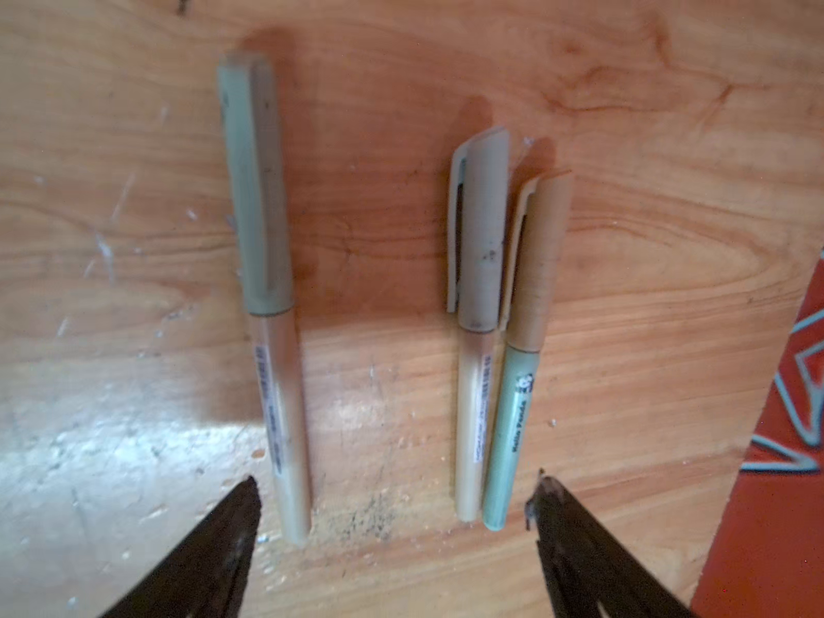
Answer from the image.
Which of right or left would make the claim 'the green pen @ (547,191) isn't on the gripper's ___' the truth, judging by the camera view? left
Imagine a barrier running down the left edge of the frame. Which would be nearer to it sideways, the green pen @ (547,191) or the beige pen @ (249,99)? the beige pen
